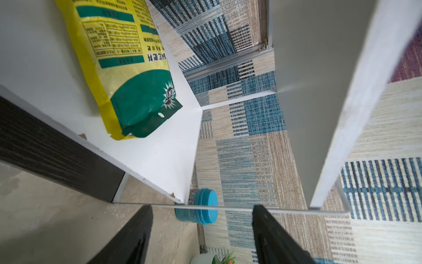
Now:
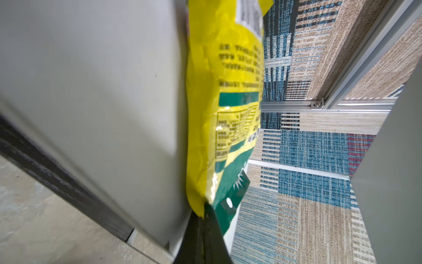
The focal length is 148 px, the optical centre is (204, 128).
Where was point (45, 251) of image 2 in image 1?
[33, 215]
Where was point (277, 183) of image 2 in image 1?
[246, 128]
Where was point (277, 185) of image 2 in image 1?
[247, 129]
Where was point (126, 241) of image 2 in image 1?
[112, 201]
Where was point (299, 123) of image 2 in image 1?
[253, 69]
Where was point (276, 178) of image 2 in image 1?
[245, 124]
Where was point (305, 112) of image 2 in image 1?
[257, 58]
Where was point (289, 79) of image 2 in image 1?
[230, 29]
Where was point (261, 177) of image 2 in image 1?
[233, 128]
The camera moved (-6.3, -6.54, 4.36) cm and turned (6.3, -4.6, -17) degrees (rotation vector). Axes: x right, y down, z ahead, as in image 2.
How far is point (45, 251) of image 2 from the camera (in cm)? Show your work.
Match in image 1: (33, 215)
Lens distortion: small, but non-square pixels can throw off triangulation
Depth: about 16.4 cm
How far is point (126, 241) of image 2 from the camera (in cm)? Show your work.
Match in image 1: (112, 201)
Lens distortion: small, but non-square pixels can throw off triangulation
Depth: about 25.1 cm
